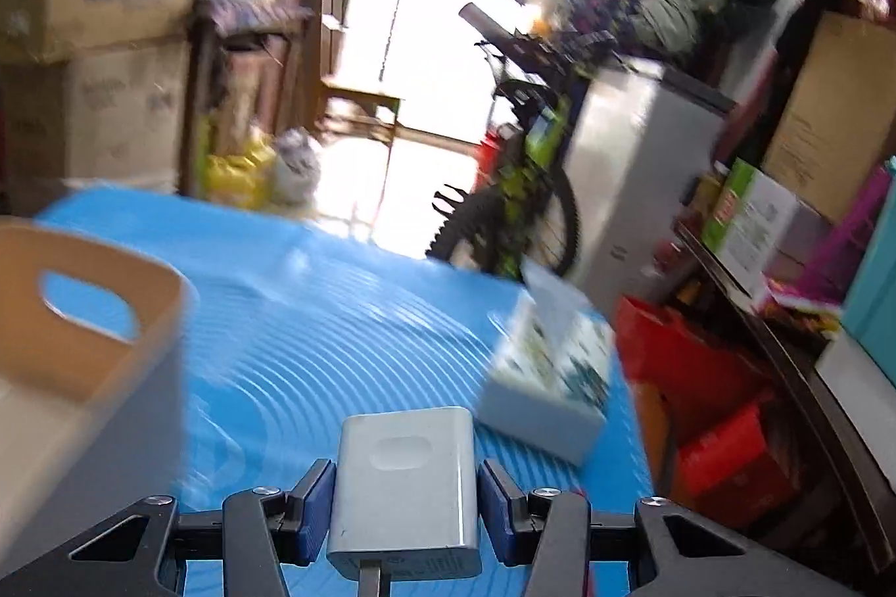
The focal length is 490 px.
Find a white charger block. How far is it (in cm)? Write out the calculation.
Pixel: (405, 482)
Endpoints: (334, 499), (475, 491)
Size in the image = sqrt((475 - 334)^2 + (499 - 491)^2) = 141 px
True size ≈ 3.5 cm
Distance from the camera = focal length * true size / size in the image = 490 * 3.5 / 141 = 12.2 cm
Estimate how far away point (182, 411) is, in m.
0.235
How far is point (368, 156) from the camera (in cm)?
231.1
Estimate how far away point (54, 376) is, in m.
0.269
